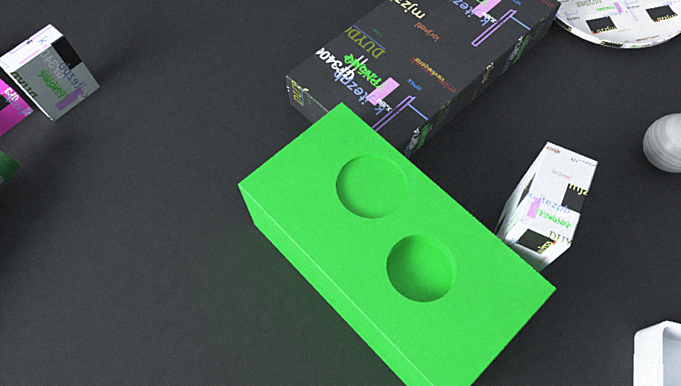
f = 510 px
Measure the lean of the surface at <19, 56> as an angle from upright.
90°
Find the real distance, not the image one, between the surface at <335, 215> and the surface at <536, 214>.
10 cm
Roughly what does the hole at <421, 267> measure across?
4 cm
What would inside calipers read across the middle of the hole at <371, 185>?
4 cm
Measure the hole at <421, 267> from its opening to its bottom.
1 cm
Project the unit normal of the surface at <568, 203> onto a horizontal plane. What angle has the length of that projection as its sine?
0°
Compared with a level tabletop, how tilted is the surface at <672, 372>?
0°
